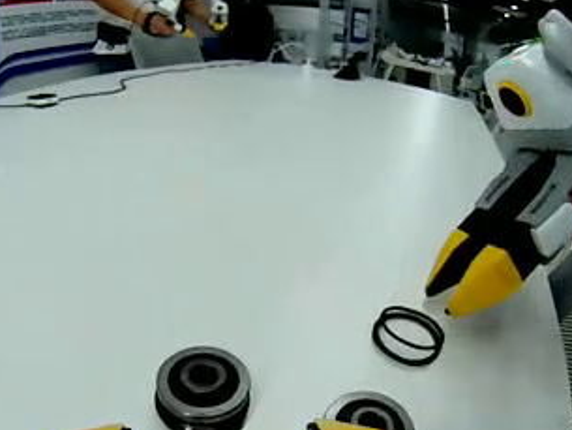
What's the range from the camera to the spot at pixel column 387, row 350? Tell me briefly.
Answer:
Estimated at 21.2 cm.
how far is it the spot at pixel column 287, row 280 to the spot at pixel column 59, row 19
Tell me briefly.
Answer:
They're about 256.8 cm apart.
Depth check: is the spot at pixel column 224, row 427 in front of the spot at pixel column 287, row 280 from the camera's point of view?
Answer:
Yes.
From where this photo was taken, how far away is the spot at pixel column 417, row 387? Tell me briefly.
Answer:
It's about 19.1 cm away.
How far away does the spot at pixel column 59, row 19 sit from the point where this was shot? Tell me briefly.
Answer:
The depth is 199.5 cm.
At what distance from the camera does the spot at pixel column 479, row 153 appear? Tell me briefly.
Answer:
Its depth is about 66.2 cm.
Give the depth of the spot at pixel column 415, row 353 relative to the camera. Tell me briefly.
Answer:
Roughly 21.5 cm from the viewpoint.
